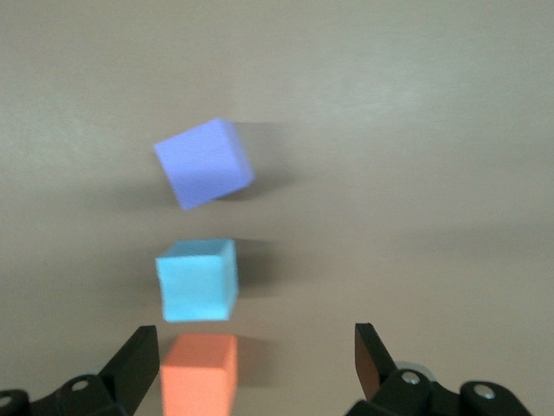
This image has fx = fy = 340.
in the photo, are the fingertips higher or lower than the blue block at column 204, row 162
Lower.
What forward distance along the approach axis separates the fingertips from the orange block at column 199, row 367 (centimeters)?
15.0 cm.
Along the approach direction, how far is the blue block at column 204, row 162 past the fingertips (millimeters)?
115 mm.
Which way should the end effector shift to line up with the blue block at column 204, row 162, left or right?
Left.
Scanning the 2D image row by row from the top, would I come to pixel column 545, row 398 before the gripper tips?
No.
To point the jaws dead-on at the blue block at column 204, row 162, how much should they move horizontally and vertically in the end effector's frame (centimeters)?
Left by 4.8 cm, up by 8.4 cm.
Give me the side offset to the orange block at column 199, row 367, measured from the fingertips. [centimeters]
Left by 6.6 cm.
